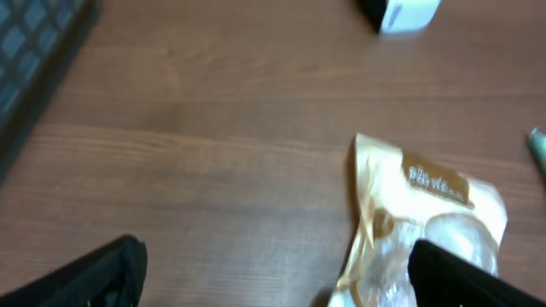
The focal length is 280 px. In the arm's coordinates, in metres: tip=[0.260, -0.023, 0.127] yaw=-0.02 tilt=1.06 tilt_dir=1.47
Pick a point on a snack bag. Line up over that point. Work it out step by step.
Snack bag: at (421, 200)
Going straight down, the gripper lands at: (247, 299)
Gap right in the image ≈ 0.140 m
Gap up in the image ≈ 0.073 m
Image right, in the arm's axes = (cos(yaw), sin(yaw)) = (cos(-0.02), sin(-0.02)) = (1.000, -0.020)
Image up, in the arm's axes = (-sin(yaw), cos(yaw)) = (0.020, 1.000)
Move = gap right × image right + gap up × image up = 0.140 × (1.000, -0.020) + 0.073 × (0.020, 1.000) = (0.141, 0.070) m
New position = tip + move = (0.260, -0.023) + (0.141, 0.070) = (0.401, 0.047) m
Length of the move = √(0.141² + 0.070²) = 0.157 m
Already lined up (within 0.02 m)? 0.157 ≥ 0.02, so no
